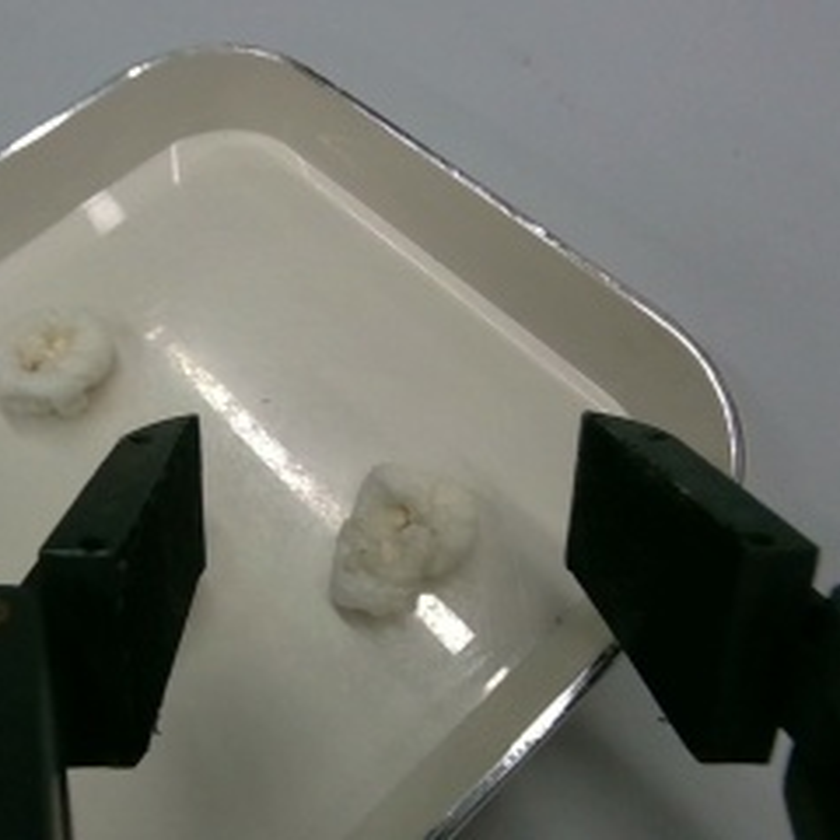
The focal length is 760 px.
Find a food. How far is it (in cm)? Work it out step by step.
Location: (404, 540)
Endpoints: (382, 613), (428, 474)
Apparent span = √((428 - 382)² + (613 - 474)²) = 146 px
Physical span ≈ 2.5 cm
Depth = focal length × physical span / apparent span = 760 × 2.5 / 146 = 13.0 cm
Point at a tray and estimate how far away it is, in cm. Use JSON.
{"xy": [337, 306], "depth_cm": 15.2}
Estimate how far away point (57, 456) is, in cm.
14.4
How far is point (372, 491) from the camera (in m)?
0.129
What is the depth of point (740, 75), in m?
0.172
